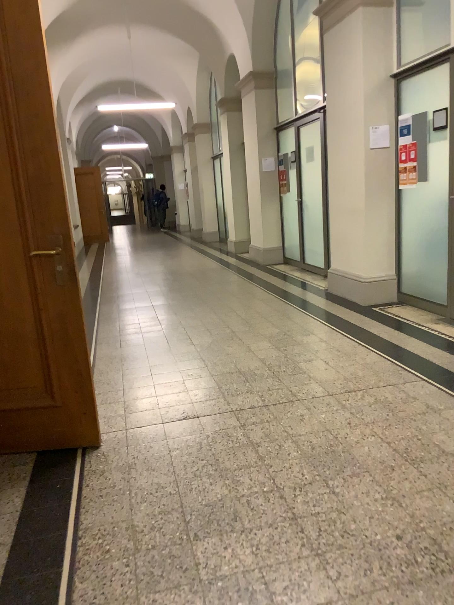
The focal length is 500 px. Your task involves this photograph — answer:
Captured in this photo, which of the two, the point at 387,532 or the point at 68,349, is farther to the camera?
the point at 68,349

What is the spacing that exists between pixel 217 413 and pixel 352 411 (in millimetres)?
748

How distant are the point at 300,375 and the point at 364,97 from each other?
9.79ft

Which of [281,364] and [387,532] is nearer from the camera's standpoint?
[387,532]

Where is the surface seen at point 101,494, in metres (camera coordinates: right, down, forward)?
(-0.53, 0.84, 2.14)

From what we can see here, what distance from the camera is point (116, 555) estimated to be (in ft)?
5.76

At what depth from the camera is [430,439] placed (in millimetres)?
2381

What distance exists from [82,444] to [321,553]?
1321mm

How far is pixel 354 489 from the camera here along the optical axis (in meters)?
2.04

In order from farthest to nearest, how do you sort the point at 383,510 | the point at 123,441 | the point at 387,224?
the point at 387,224, the point at 123,441, the point at 383,510

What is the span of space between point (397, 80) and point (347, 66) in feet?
1.60

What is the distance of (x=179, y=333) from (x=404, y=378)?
6.71 feet

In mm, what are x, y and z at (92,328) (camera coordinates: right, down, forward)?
(-1255, 307, 4707)

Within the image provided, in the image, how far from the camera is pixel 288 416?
275 cm

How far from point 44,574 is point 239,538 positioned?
67 centimetres

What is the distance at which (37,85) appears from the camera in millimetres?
2176

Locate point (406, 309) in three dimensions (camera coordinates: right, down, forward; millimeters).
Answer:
(1684, 128, 4672)

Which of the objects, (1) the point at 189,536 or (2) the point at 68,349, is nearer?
(1) the point at 189,536

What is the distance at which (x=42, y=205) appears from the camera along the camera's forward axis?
7.45ft

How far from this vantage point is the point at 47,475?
2.31 meters

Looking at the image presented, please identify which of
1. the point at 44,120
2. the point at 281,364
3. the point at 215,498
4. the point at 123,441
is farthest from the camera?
the point at 281,364

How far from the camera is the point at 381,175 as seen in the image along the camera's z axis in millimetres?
4930

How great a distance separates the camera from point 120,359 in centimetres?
387
